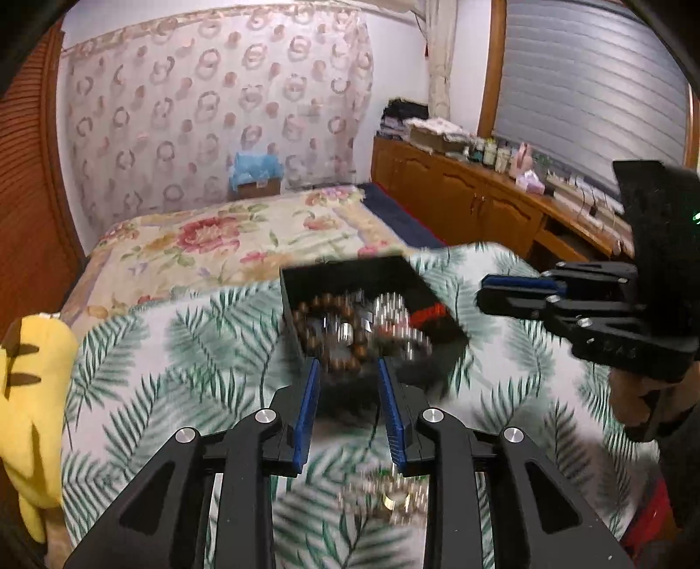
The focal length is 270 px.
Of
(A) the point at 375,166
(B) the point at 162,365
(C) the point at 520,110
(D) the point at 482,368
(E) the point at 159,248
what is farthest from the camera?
(A) the point at 375,166

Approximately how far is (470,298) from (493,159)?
1.62 meters

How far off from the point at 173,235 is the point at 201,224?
0.14 metres

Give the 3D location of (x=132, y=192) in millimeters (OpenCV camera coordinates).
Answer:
(-1536, -746, 1330)

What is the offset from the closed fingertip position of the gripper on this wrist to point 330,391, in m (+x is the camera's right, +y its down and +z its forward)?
(-0.012, 0.026, 0.036)

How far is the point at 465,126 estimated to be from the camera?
1593 mm

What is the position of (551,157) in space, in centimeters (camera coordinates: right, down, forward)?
(126.9, -88.5, 116.5)

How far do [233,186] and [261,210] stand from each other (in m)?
0.75

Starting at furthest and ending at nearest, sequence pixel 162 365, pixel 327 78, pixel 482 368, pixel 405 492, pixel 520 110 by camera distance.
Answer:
pixel 327 78
pixel 520 110
pixel 482 368
pixel 162 365
pixel 405 492

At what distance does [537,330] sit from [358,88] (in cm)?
212.3

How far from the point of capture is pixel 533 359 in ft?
0.82

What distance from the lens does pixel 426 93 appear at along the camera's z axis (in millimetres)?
1747

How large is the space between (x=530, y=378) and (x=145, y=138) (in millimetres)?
2150

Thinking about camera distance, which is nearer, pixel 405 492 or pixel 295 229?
pixel 405 492

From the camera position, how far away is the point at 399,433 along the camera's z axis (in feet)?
0.25

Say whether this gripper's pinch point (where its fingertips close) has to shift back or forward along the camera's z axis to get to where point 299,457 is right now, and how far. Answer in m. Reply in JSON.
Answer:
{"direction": "back", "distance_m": 0.062}

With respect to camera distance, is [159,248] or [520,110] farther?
[520,110]

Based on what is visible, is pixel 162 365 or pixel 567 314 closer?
pixel 567 314

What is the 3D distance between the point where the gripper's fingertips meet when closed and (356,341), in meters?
0.07

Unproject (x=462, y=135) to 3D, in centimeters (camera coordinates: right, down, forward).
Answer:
(73.3, -105.4, 140.6)

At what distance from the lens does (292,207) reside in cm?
116.5

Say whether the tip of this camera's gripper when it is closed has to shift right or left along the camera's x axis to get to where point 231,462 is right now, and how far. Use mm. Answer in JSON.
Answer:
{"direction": "left", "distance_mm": 32}

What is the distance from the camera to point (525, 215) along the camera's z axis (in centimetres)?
108.2

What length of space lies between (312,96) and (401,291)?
1.95 m

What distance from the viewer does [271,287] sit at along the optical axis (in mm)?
302

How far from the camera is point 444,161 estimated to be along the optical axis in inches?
56.91

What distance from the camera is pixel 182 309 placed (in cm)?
26.1
